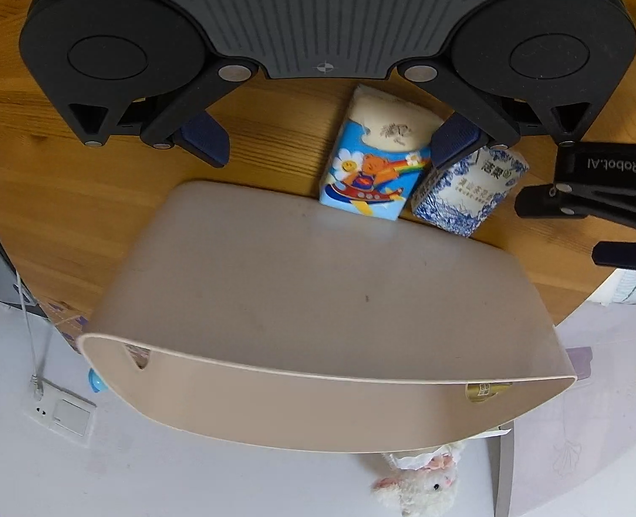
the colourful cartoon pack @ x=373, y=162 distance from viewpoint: 0.15 meters
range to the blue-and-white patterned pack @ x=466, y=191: 0.16 meters
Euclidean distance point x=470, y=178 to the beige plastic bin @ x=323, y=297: 0.10 meters
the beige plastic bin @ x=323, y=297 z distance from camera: 0.13 meters
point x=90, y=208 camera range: 0.21 meters
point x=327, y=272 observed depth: 0.14 meters
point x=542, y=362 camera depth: 0.13 meters
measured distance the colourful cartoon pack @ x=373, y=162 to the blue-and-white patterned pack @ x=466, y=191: 0.06 meters
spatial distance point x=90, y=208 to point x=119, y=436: 0.44 meters
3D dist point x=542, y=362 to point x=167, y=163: 0.25 meters
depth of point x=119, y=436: 0.41 meters
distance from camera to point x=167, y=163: 0.18 meters
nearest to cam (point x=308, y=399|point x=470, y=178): point x=470, y=178
